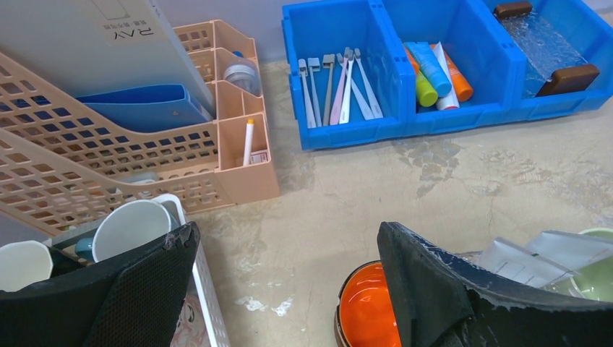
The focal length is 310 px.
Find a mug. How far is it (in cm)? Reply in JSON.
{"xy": [141, 220], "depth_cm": 34.4}
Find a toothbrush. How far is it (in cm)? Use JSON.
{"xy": [358, 56], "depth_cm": 57.8}
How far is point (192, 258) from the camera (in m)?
0.140
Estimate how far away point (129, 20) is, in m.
0.284
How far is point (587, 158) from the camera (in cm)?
45.2
